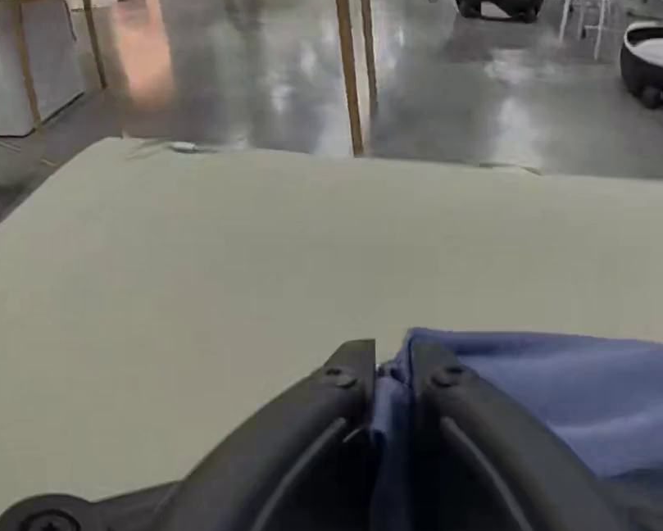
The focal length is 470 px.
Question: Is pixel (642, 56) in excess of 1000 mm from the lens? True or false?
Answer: True

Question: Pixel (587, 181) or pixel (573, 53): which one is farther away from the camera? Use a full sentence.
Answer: Seen from the camera, of pixel (587, 181) and pixel (573, 53) the further one is pixel (573, 53).

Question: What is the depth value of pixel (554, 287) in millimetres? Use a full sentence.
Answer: In this image, the depth of pixel (554, 287) is roughly 564 mm.

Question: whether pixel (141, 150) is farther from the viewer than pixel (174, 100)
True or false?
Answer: False

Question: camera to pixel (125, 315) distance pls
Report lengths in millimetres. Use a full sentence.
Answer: Pixel (125, 315) lies at roughly 593 mm from the camera.

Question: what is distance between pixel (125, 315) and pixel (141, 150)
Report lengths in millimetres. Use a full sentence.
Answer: In the real scene, pixel (125, 315) and pixel (141, 150) are separated by 453 mm, point to point.

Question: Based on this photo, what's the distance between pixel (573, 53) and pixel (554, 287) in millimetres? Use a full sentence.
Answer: Pixel (573, 53) and pixel (554, 287) sit about 2541 mm from each other.

